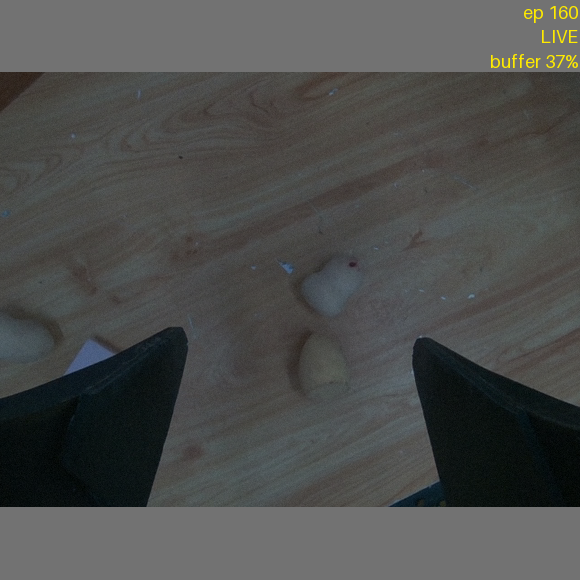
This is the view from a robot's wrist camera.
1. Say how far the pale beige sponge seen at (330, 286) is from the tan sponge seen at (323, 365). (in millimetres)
Roughly 60 millimetres.
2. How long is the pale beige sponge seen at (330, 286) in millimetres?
close to 50 millimetres
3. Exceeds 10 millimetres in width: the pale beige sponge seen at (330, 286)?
Yes
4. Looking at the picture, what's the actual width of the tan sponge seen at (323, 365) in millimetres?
About 37 millimetres across.
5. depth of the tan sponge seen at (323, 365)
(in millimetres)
299 millimetres, roughly.
